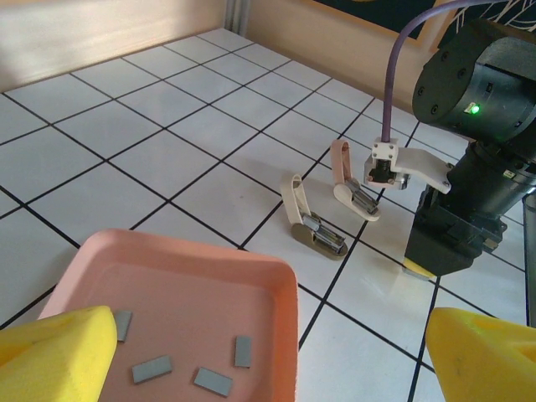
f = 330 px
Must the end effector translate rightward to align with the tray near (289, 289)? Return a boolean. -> true
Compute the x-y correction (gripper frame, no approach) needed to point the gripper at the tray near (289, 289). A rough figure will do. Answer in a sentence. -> It's 2 cm right and 13 cm down in the gripper's frame.
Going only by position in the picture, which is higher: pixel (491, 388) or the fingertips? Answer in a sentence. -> In the picture, the fingertips appear higher than pixel (491, 388).
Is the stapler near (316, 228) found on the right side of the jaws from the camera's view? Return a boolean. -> true
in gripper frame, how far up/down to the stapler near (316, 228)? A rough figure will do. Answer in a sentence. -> Go 11 cm down.
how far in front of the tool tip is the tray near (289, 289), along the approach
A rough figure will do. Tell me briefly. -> Something like 16 cm.
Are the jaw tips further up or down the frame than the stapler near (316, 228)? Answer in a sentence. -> In the frame, the jaw tips appear further down.
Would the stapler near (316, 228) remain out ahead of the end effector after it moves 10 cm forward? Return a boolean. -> true
